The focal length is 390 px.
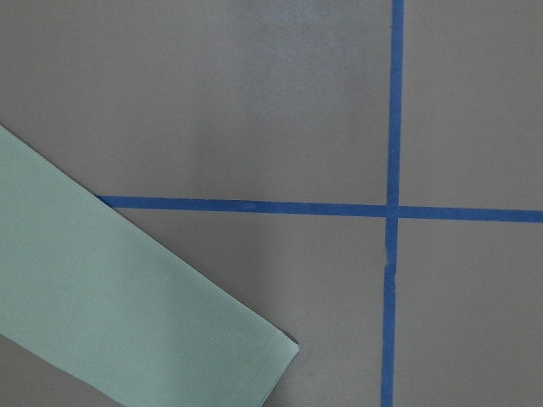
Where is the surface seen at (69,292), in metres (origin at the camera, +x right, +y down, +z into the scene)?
(-0.176, 0.079, 0.341)

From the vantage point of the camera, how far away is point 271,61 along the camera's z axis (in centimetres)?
33.9

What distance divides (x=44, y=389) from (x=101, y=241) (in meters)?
0.139

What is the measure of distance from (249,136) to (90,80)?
0.150 metres

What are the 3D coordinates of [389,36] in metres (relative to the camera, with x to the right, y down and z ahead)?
(0.100, -0.141, 0.335)

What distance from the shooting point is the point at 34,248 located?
0.344m

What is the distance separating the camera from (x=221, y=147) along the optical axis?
339 millimetres

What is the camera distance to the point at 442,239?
0.328 meters

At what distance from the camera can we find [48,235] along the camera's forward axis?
1.126ft

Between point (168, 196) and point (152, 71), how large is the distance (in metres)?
0.110

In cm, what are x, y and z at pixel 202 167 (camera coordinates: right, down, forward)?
(-6.1, -3.0, 33.9)

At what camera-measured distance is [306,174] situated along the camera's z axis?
0.335m

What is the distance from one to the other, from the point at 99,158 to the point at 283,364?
0.778 feet

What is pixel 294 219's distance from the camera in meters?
0.334

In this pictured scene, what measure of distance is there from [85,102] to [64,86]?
0.024m

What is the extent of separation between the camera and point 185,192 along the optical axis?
339 millimetres

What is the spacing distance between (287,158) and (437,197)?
130 millimetres

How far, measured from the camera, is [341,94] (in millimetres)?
335
